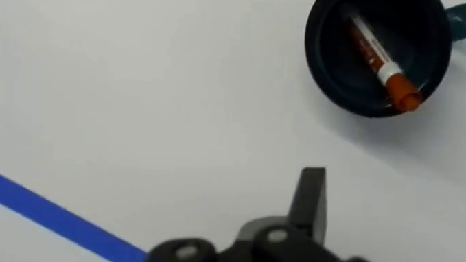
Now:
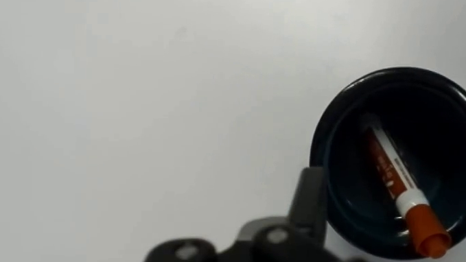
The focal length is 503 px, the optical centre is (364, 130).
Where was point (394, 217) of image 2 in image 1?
[377, 86]
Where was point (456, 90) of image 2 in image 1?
out of view
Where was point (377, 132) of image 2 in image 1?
[356, 20]
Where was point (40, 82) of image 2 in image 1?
[73, 26]
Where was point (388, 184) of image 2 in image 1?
[370, 62]
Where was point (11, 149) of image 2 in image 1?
[68, 85]
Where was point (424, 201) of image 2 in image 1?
[399, 70]
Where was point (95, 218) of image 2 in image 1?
[150, 126]
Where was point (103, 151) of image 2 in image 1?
[140, 74]
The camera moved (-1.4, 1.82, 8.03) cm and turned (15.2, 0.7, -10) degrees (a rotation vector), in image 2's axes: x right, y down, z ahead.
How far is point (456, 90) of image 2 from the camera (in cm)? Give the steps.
Match in image 1: out of view, so can't triangulate
Depth by eye ≈ 27.9 cm
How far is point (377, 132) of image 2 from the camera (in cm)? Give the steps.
Match in image 1: (356, 20)
Lens distortion: small
Without the rotation = (356, 20) rotated by (-15.2, -0.7, 10) degrees = (357, 154)
Disparity in y = 154 - 132 = 22 px
Pixels from centre = 154 - 130 = 24 px
Depth = (focal length * move down - pixels from centre * move ahead) / disparity = (503 * 1.82 - 24 * 8.03) / 22 = (915.46 - 192.72) / 22 = 722.74 / 22 = 32.9 cm
